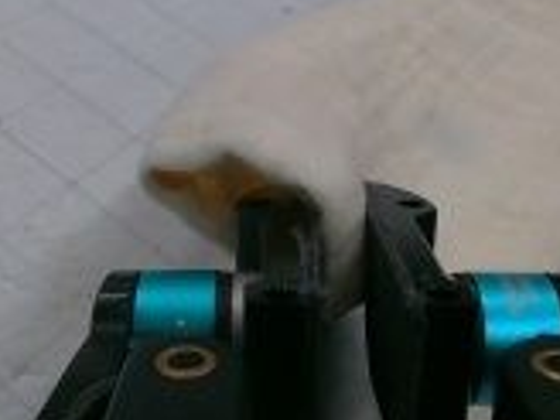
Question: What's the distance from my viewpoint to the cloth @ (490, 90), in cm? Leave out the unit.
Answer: 19.0

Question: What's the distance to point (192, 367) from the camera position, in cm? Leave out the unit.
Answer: 7.3

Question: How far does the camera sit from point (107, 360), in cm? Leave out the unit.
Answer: 7.9

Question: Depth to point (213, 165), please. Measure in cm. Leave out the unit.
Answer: 12.2

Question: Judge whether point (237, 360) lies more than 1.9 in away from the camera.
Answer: Yes

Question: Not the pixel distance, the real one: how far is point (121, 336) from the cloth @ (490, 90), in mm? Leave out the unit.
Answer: 135

